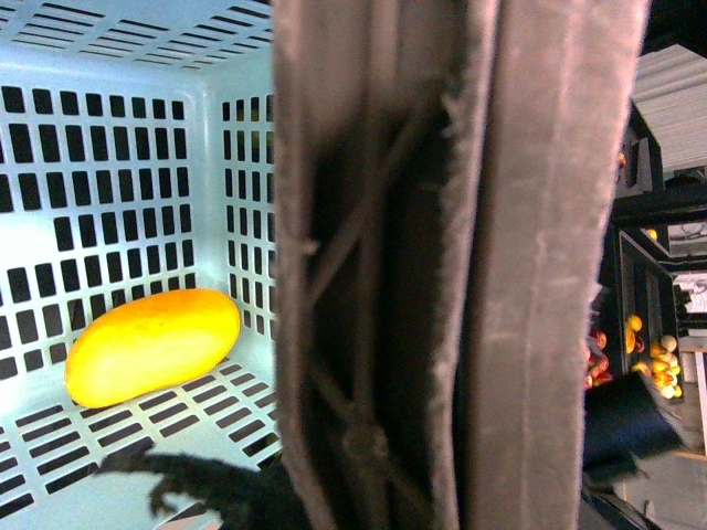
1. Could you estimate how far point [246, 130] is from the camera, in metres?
About 0.295 metres from the camera.
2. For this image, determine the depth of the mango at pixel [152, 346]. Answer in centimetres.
It's 28.8 centimetres away.
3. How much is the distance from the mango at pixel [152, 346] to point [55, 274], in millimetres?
It's about 75 millimetres.
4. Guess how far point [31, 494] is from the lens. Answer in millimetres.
It's about 229 millimetres away.
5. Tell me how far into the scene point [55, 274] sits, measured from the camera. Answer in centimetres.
Estimated at 27.6 centimetres.
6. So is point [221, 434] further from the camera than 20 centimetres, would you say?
yep
